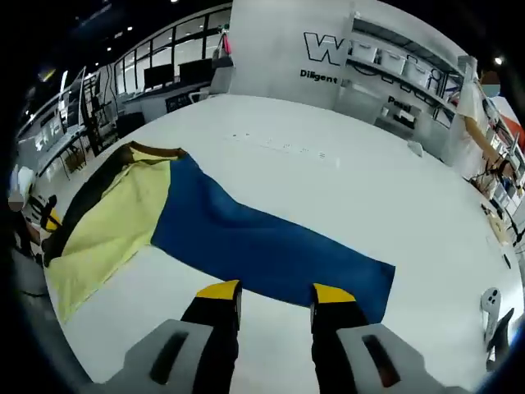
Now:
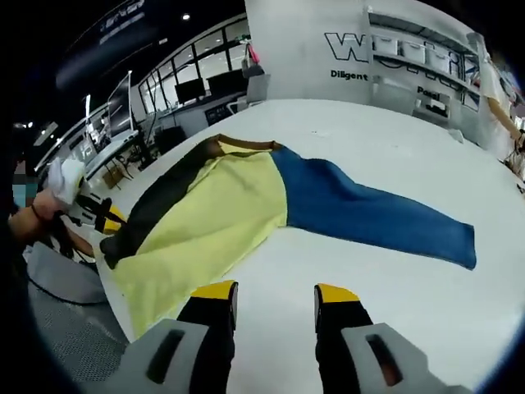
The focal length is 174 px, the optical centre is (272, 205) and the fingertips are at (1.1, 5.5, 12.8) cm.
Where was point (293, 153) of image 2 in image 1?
[193, 162]
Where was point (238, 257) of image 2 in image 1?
[113, 268]
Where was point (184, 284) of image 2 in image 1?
[83, 285]
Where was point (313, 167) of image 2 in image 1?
[198, 181]
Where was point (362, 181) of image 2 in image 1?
[251, 201]
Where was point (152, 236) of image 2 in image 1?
[71, 241]
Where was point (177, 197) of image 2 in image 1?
[92, 204]
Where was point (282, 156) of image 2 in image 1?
[182, 165]
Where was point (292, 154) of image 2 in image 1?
[192, 163]
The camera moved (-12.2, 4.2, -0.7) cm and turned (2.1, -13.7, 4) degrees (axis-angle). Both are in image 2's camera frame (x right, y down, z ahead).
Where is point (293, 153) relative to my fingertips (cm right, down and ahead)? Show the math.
Match in image 1: (193, 162)
Lens distortion: too large to triangulate
Depth by eye ≈ 33.8 cm
Right of the camera ≈ 4.2 cm
Down from the camera ≈ -10.4 cm
Offset = (right, down, depth) - fingertips = (4.2, -10.4, 33.8) - (1.1, 5.5, 12.8) = (3.1, -15.9, 21.0) cm
Is that point where the fingertips would close? no
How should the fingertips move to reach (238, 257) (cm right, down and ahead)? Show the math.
Match in image 1: (113, 268)
Lens distortion: too large to triangulate
Depth by eye ≈ 18.9 cm
Right of the camera ≈ -3.9 cm
Down from the camera ≈ 5.9 cm
Offset = (right, down, depth) - fingertips = (-3.9, 5.9, 18.9) - (1.1, 5.5, 12.8) = (-5.0, 0.4, 6.1) cm
Is that point where the fingertips would close? no
